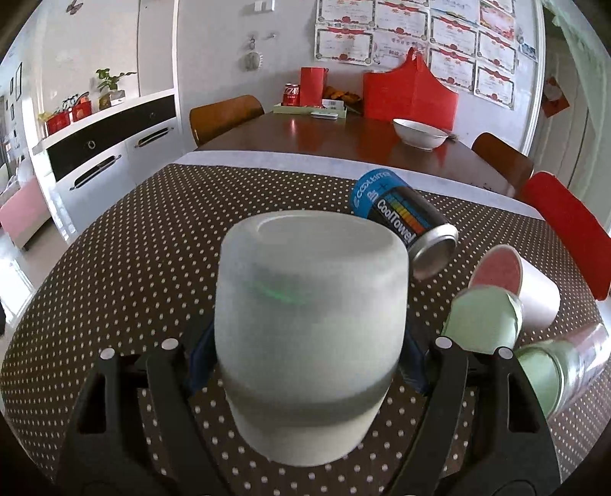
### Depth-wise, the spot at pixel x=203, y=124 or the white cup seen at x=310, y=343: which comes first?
the white cup seen at x=310, y=343

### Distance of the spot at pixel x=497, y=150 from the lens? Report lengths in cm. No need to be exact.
69 cm

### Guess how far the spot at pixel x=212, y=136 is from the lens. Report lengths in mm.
671 mm

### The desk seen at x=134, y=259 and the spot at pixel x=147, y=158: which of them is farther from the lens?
the spot at pixel x=147, y=158

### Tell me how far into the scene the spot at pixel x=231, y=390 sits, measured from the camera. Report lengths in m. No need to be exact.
0.07 m

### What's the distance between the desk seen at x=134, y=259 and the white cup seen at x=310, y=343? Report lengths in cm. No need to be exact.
25 cm

